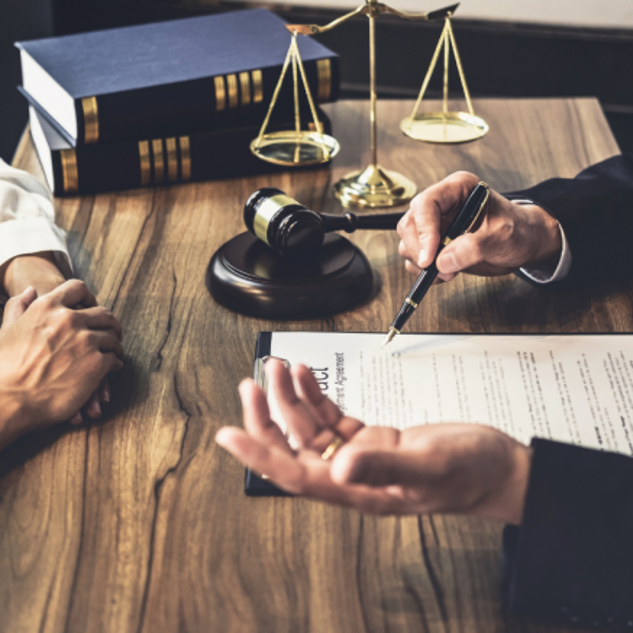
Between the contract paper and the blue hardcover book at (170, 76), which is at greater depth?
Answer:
blue hardcover book
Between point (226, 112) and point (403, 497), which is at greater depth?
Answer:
point (226, 112)
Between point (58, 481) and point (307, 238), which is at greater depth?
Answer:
point (307, 238)
